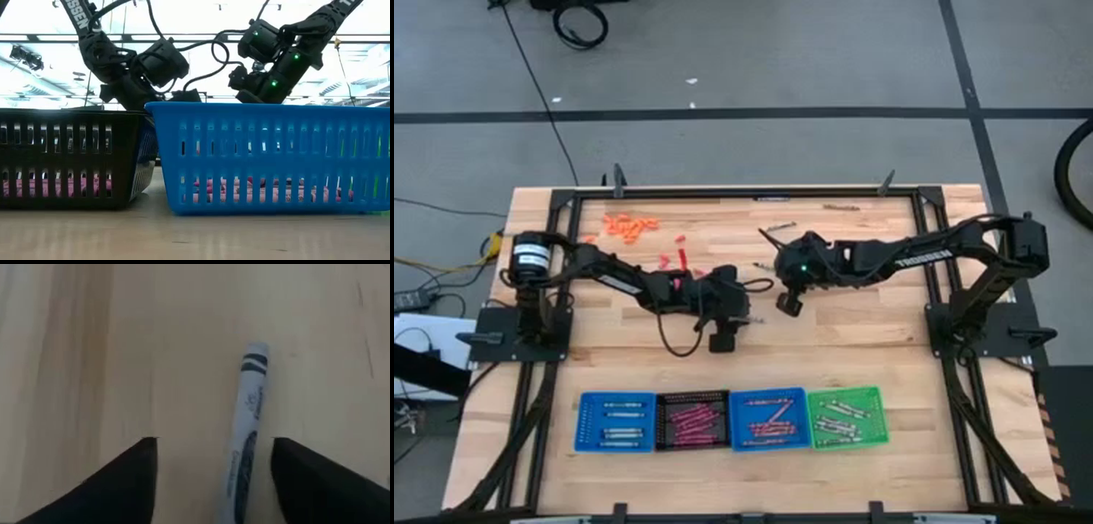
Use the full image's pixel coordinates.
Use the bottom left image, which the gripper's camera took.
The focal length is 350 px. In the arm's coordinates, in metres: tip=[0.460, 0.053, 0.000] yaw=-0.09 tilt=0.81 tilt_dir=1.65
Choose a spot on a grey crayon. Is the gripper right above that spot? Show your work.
Grey crayon: at (237, 455)
Where the gripper would land: (222, 455)
Error right in the picture ≈ 0.004 m
Error up in the picture ≈ -0.002 m
Picture right, in the arm's axes = (cos(yaw), sin(yaw)) = (cos(-0.09), sin(-0.09)) = (0.996, -0.090)
Picture up, in the arm's axes = (-sin(yaw), cos(yaw)) = (0.090, 0.996)
Move = error right · picture right + error up · picture up = 0.004 · (0.996, -0.090) + (-0.002) · (0.090, 0.996) = (0.004, -0.002) m
New position = tip + move = (0.460, 0.053) + (0.004, -0.002) = (0.464, 0.051) m
Distance to move = √(0.004² + (-0.002)²) = 0.004 m
Lined up (within 0.02 m)? 0.004 < 0.02, so yes
